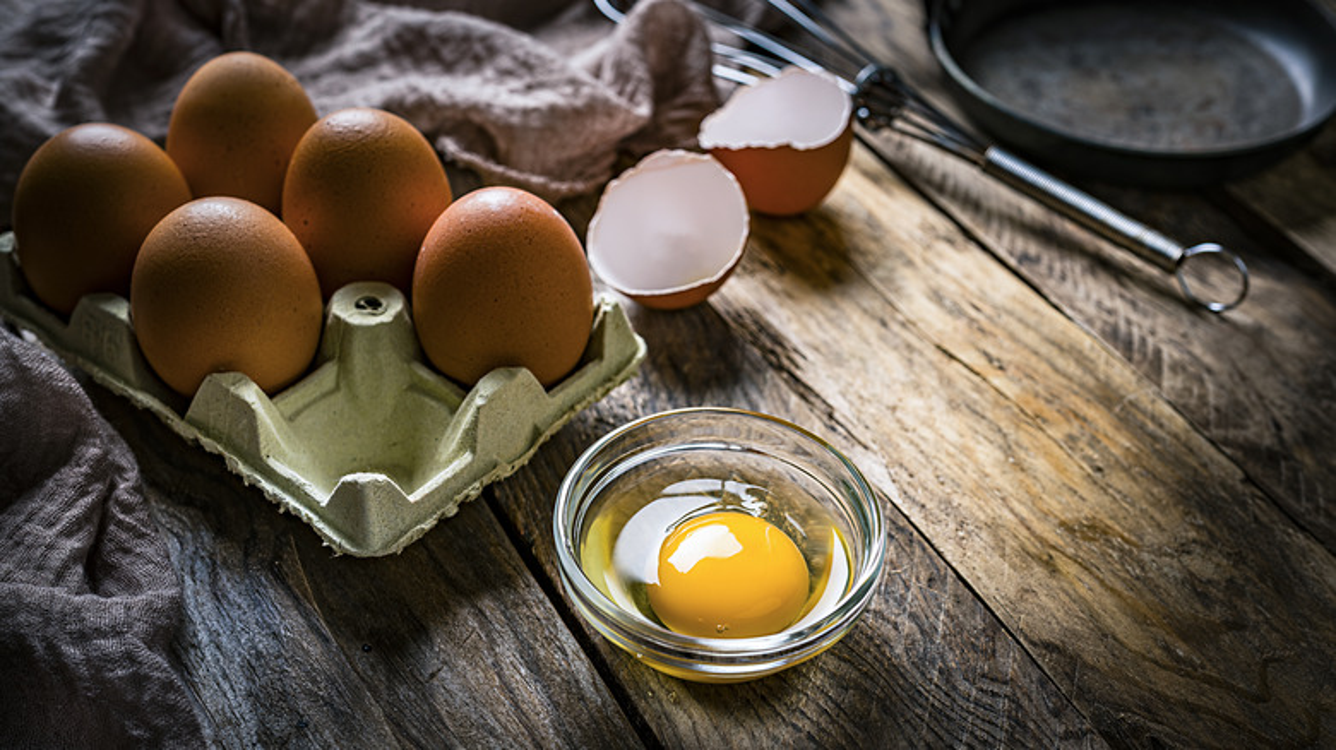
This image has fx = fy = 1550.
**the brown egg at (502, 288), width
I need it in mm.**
46 mm

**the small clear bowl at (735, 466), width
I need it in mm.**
85 mm

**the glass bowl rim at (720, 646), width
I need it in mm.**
74 mm

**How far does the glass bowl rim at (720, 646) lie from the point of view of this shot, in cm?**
35.0 cm

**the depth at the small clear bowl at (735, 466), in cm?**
41.2 cm

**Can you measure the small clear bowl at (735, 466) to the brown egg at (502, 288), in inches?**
3.1 in

